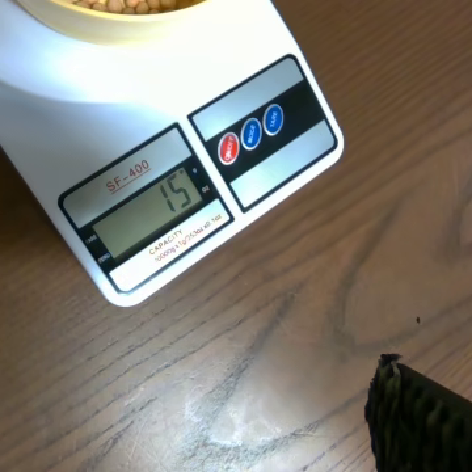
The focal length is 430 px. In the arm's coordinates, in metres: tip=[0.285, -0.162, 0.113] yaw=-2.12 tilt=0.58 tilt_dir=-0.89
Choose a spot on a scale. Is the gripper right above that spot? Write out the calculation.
Scale: pixel (13, 91)
Where the gripper would land: (120, 325)
Gap right in the image ≈ -0.050 m
Gap up in the image ≈ 0.101 m
Image right, in the arm's axes = (cos(yaw), sin(yaw)) = (cos(-2.12), sin(-2.12)) = (-0.522, -0.853)
Image up, in the arm's axes = (-sin(yaw), cos(yaw)) = (0.853, -0.522)
Move = gap right * image right + gap up * image up = -0.050 * (-0.522, -0.853) + 0.101 * (0.853, -0.522) = (0.112, -0.010) m
New position = tip + move = (0.285, -0.162) + (0.112, -0.010) = (0.397, -0.172) m
Distance to move = sqrt(0.112^2 + (-0.010)^2) = 0.112 m
Lined up (within 0.02 m)? 0.112 >= 0.02, so no
